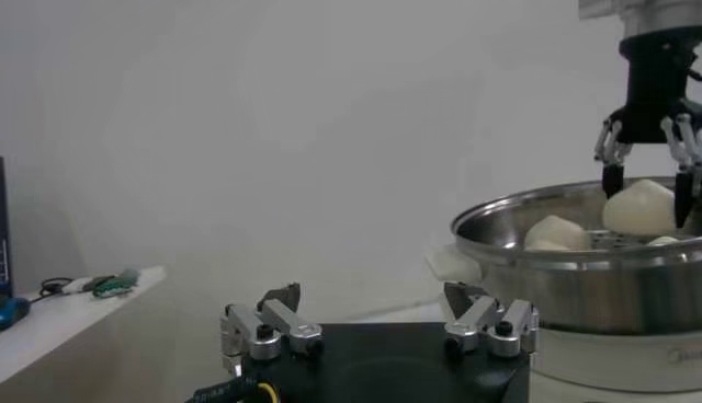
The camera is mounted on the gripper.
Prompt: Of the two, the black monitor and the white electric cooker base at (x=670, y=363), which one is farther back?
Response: black monitor

